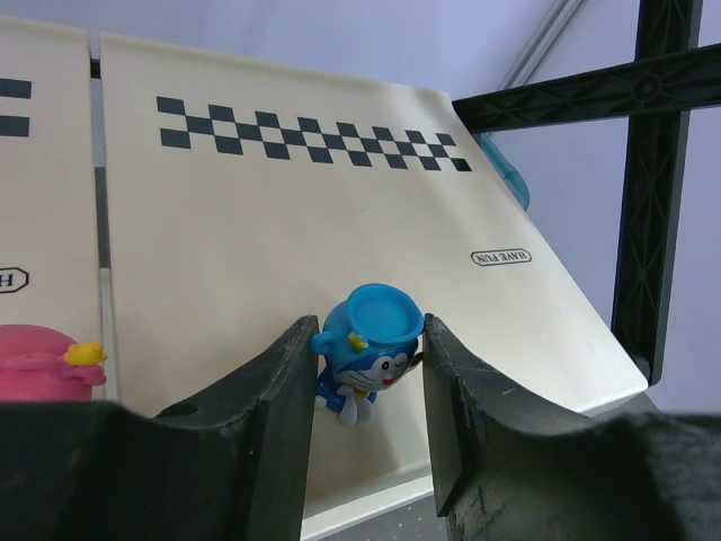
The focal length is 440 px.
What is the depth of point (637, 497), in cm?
3.2
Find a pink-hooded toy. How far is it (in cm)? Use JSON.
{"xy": [46, 365], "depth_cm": 8.4}
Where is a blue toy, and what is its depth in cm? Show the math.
Location: (366, 343)
Edges: (324, 324), (399, 377)
Span in the image = √((399 − 324)² + (377 − 324)²) = 92 px
True span ≈ 2.6 cm
Distance = focal length × true span / span in the image = 440 × 2.6 / 92 = 12.4 cm
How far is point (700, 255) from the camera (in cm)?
53.6
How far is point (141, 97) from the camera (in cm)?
21.0
